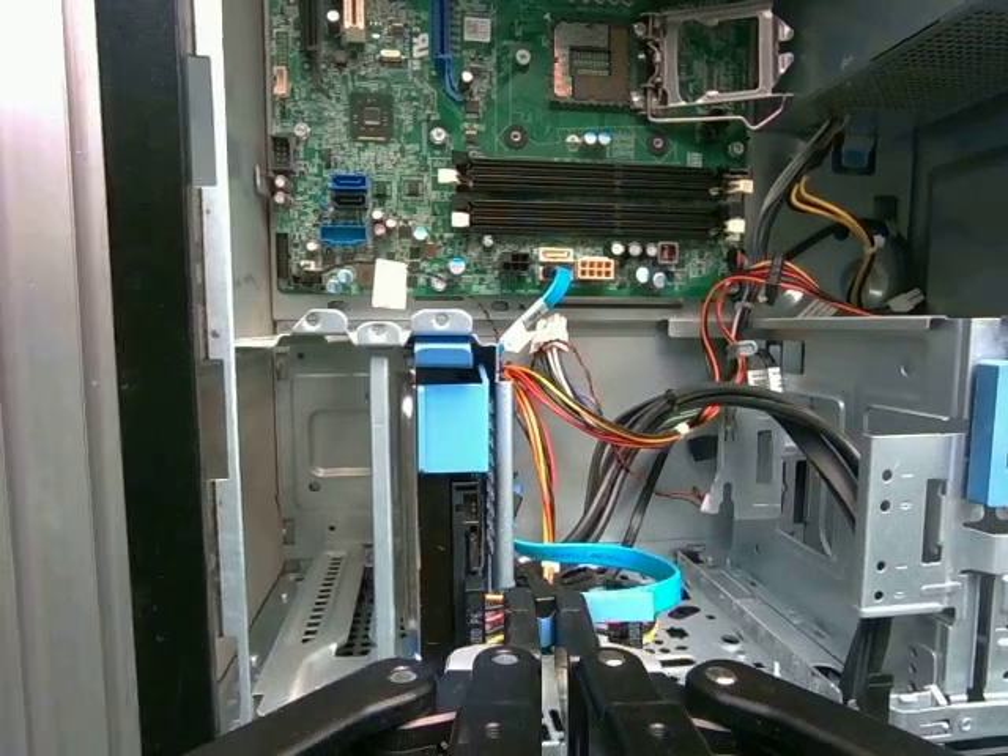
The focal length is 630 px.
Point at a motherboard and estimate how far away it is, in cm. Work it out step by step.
Pixel: (470, 142)
Edge pixels: (271, 151), (745, 151)
Apparent size = 745 - 271 = 474 px
Real size ≈ 24.4 cm
Depth = focal length · real size / apparent size = 630 · 24.4 / 474 = 32.4 cm
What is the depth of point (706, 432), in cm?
35.6
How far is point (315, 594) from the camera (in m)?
0.275
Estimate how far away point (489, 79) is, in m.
0.313
